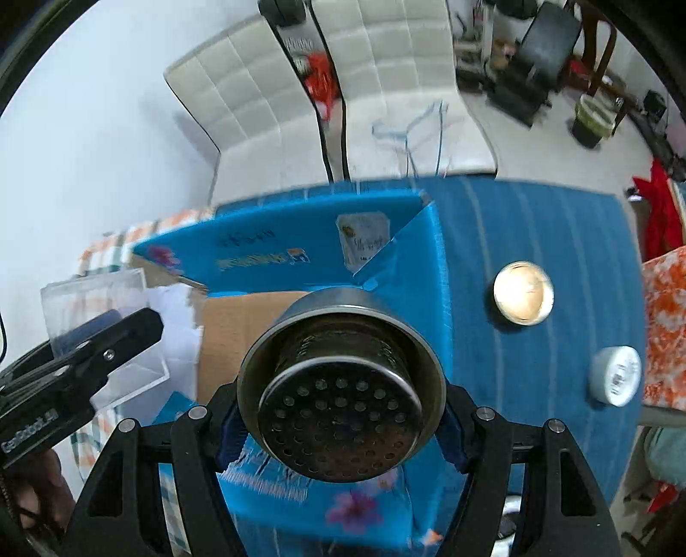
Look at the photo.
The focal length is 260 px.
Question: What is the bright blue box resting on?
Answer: The blue box is resting on the cloth-covered table.

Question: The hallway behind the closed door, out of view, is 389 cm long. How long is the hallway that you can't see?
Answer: 389 cm

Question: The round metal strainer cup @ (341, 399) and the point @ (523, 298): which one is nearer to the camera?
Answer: The round metal strainer cup.

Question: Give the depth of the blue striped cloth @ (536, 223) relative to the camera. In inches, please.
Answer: 9.9 inches.

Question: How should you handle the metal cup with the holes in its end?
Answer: Keep a firm, even grip around its smooth sides so it doesn't slip or dent.

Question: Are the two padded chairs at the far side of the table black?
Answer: No, they're white.

